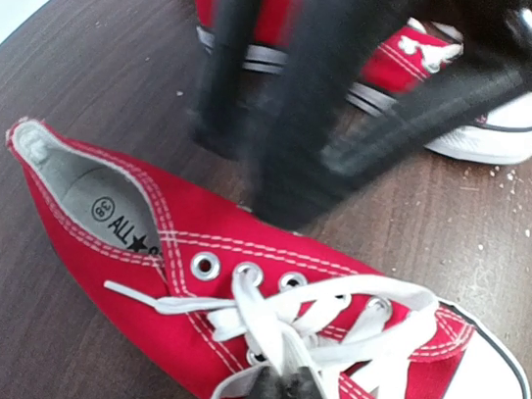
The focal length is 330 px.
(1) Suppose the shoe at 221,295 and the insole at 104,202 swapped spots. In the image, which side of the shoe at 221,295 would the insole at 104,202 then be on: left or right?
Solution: right
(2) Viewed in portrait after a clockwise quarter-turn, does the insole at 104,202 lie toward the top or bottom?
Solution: top
